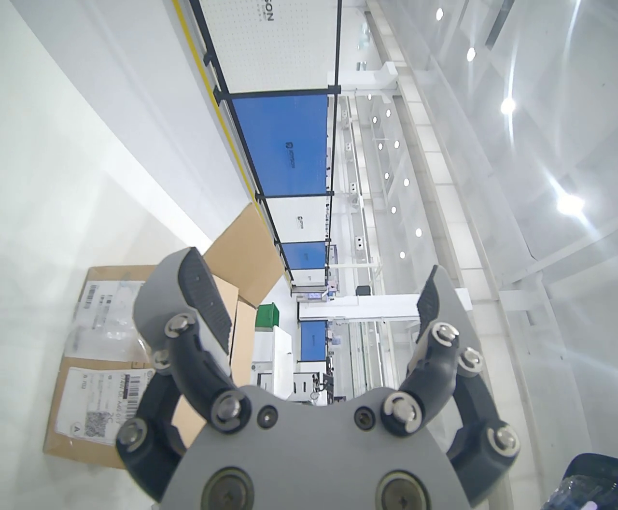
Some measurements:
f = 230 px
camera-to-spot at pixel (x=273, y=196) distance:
330 cm.
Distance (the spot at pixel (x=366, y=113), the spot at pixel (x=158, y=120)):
874 cm.
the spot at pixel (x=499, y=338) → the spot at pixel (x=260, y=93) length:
624 cm.
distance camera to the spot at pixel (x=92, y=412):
24 cm.
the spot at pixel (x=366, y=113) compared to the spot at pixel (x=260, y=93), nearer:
The spot at pixel (x=260, y=93).
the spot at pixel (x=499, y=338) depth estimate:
484 cm.
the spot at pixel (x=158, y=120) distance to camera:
132 cm.
